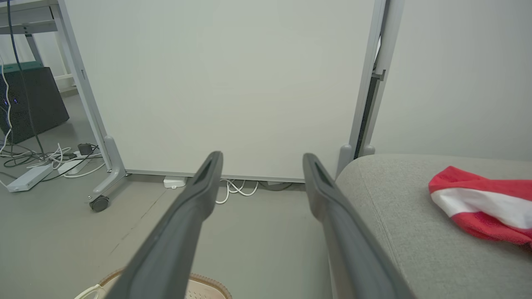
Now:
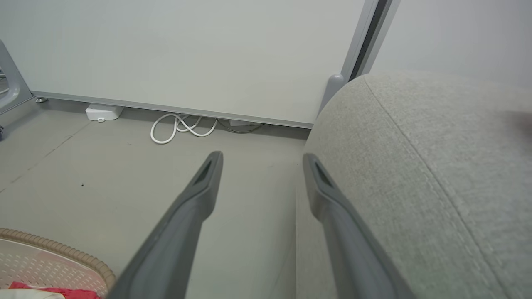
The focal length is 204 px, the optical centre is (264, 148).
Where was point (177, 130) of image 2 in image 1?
[229, 192]
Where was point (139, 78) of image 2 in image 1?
[204, 158]
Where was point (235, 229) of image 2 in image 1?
[283, 267]
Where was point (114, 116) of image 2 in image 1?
[183, 184]
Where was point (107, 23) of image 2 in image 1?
[187, 126]
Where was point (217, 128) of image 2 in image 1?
[258, 188]
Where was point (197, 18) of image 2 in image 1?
[246, 119]
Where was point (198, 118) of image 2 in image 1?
[243, 181]
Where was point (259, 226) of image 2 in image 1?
[301, 265]
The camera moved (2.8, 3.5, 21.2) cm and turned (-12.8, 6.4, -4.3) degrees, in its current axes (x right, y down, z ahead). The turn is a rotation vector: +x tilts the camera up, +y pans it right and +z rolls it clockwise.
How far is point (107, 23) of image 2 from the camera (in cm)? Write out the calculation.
Same point in image 1: (187, 126)
Lens distortion: too large to triangulate
Estimated depth ≈ 48.0 cm
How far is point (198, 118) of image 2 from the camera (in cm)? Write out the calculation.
Same point in image 1: (243, 181)
Lens distortion: small
With the camera's turn undone = (243, 181) rotated by (12.8, -6.4, 4.3) degrees = (219, 133)
Shift in x = 219 − 198 = 21 px
Pixels from centre = 219 − 264 = -45 px
Depth = (focal length × move right − pixels from centre × move ahead) / shift = (204 × 2.8 − (-45) × 21.2) / 21 = (571.2 − (-954)) / 21 = 1525.2 / 21 = 72.6 cm
